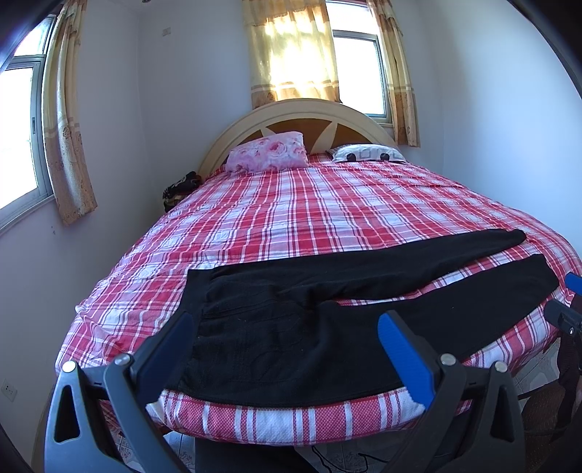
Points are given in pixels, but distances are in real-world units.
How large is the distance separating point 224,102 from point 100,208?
4.371 feet

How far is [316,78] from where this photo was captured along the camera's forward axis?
4.899ft

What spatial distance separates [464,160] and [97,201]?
121.64 inches

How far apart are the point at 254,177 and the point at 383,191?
0.766 meters

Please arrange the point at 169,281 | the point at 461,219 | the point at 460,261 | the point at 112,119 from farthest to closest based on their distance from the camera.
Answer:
1. the point at 112,119
2. the point at 461,219
3. the point at 169,281
4. the point at 460,261

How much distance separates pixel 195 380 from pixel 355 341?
0.701ft

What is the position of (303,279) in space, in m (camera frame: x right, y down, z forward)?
(0.035, 0.054, 0.387)

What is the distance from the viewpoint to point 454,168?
1.686 m

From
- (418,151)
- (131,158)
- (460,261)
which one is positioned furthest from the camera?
(418,151)

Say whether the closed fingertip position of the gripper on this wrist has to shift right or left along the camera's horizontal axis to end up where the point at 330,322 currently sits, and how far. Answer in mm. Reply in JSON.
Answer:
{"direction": "right", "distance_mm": 65}

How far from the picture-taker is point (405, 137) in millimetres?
1669

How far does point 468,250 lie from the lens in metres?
0.353

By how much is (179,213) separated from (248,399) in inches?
33.09

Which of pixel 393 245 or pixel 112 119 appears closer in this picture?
pixel 393 245

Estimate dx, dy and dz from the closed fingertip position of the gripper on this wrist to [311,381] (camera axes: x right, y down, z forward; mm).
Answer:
(33, 120, 95)

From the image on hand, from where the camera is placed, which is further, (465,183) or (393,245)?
(465,183)

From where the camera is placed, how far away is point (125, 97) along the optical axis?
122.3 centimetres

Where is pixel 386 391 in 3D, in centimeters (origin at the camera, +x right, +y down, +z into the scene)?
(12.0, 16.8, 20.2)

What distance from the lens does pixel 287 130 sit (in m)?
1.701

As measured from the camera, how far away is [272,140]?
139.7 cm

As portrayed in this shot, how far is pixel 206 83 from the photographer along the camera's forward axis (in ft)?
4.887

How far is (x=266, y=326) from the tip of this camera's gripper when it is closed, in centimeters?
17.8

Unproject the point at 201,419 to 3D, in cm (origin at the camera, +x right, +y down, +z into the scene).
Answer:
(-9.7, 20.2, 19.2)

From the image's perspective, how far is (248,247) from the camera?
1.731 feet

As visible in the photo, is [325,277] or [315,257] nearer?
[325,277]

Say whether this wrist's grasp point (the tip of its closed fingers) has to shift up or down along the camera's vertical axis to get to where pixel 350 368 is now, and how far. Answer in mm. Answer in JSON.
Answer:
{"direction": "down", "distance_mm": 110}

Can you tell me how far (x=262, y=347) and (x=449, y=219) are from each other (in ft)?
2.117
